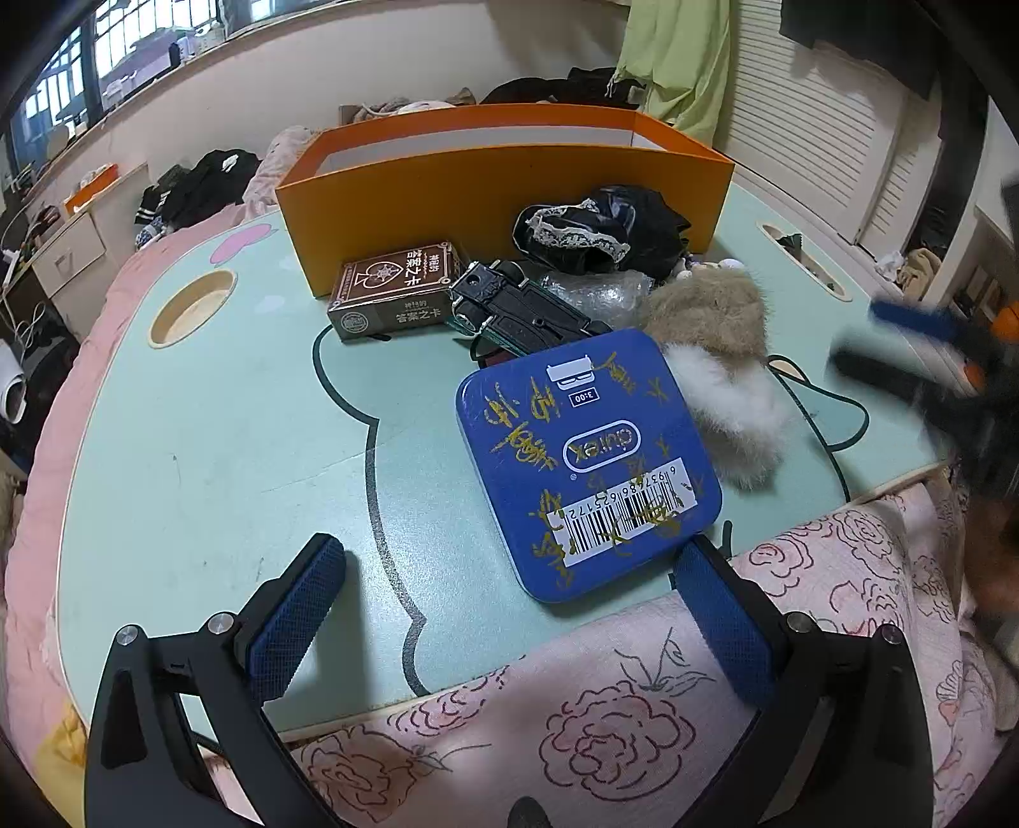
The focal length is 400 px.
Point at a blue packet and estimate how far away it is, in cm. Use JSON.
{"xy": [596, 472], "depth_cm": 10.2}
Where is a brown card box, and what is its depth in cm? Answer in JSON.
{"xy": [394, 292], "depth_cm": 15.4}
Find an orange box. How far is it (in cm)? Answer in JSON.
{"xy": [398, 182], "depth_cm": 14.1}
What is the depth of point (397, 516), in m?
0.123
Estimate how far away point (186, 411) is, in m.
0.149
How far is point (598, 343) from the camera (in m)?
0.112
